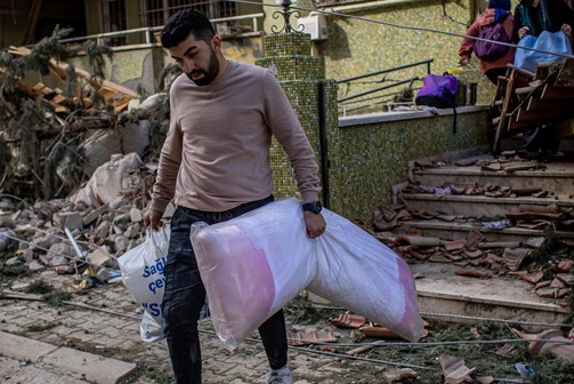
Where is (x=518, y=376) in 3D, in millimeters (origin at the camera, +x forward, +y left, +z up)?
(4451, -1333, -1067)

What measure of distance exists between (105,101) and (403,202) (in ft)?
18.9

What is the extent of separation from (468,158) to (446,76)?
1.10m

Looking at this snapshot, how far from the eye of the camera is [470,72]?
9.82 m

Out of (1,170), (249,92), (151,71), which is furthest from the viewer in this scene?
(151,71)

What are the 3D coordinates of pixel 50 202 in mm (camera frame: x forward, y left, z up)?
(9773, 3202, -149)

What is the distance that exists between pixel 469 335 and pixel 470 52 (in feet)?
15.1

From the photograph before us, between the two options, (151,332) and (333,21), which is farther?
(333,21)

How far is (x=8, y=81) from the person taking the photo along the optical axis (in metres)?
10.6

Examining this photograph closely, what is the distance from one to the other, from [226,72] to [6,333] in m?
3.17

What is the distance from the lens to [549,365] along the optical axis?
4.46 m

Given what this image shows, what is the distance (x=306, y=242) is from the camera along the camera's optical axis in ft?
11.9

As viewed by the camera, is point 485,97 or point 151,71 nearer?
point 485,97

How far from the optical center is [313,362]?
191 inches

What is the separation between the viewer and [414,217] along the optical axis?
7.09 m

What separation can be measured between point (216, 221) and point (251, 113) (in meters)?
0.56

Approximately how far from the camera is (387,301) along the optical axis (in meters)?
3.79

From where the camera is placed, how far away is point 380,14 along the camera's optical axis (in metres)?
12.0

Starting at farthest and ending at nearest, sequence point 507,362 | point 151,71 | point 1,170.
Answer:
point 151,71
point 1,170
point 507,362

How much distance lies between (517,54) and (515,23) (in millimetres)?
936

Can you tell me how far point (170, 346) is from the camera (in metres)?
3.59

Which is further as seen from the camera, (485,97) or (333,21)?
(333,21)

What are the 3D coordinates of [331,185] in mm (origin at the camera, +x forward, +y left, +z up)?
(6252, -367, 54)
